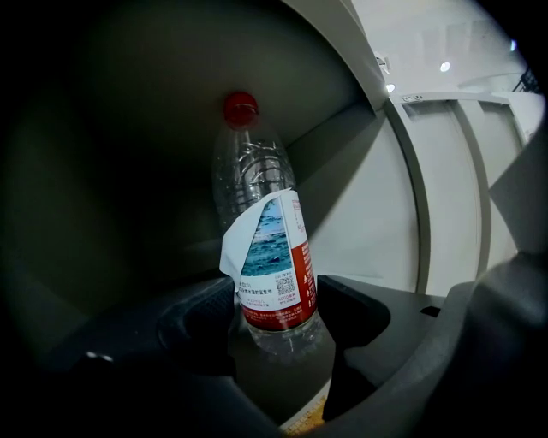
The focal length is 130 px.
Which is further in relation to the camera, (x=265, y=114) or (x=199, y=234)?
(x=199, y=234)

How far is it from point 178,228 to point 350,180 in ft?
1.188

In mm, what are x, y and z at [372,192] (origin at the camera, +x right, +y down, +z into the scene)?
(120, -31, 134)

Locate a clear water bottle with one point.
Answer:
(267, 257)

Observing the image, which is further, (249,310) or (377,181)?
(377,181)

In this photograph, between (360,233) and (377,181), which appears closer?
(377,181)

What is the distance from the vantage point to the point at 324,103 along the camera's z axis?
119mm

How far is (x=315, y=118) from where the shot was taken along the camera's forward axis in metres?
0.149

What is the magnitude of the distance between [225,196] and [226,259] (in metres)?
0.040

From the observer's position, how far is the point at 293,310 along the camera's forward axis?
7.3 centimetres

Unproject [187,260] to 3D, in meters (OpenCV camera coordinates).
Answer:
(-0.216, 0.106, 0.276)

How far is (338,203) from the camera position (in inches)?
6.75

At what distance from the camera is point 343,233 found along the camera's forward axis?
172 millimetres

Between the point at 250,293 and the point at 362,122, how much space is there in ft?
0.719

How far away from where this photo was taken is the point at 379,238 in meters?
0.135

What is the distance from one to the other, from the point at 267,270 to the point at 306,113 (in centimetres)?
18.1

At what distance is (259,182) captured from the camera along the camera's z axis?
7.1 centimetres

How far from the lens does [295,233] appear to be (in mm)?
74
